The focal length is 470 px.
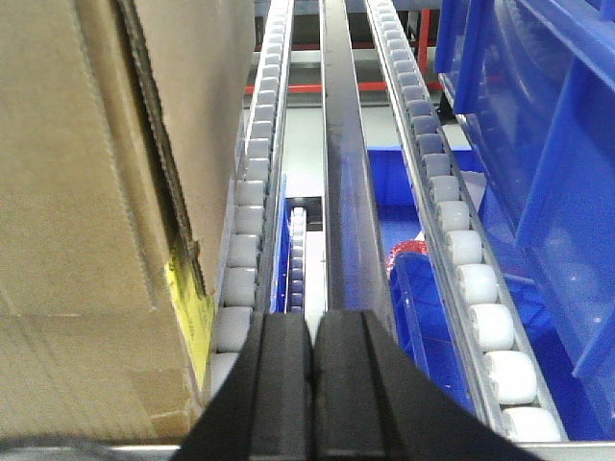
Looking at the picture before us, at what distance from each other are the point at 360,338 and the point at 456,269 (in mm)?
264

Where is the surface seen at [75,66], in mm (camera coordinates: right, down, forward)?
(-63, -41, 130)

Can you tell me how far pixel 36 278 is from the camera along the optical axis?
16.6 cm

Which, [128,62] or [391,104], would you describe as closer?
[128,62]

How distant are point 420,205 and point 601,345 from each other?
18.3 centimetres

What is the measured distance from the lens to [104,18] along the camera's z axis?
0.431 ft

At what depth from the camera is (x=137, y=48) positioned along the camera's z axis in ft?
0.478

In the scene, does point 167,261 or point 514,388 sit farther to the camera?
point 514,388

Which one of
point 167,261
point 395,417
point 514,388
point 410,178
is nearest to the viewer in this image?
point 395,417

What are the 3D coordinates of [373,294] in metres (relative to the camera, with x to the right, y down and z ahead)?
(0.042, 0.050, 0.297)

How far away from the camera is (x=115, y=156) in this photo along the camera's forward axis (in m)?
0.146

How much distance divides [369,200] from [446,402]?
11.96 inches

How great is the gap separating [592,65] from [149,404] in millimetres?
262

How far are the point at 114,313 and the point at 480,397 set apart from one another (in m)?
0.205

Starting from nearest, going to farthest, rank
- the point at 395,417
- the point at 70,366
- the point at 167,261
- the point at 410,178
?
1. the point at 395,417
2. the point at 167,261
3. the point at 70,366
4. the point at 410,178

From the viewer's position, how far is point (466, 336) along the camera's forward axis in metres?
0.297

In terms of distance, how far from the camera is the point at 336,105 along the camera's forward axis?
0.518 meters

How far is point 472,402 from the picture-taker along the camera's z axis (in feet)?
0.896

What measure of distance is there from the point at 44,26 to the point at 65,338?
0.126 meters

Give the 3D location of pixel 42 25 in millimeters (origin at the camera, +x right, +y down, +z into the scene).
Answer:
(-68, -49, 122)

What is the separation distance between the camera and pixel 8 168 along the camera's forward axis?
141mm

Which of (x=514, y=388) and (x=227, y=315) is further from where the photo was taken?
(x=227, y=315)

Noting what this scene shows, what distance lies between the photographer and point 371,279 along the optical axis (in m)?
0.306
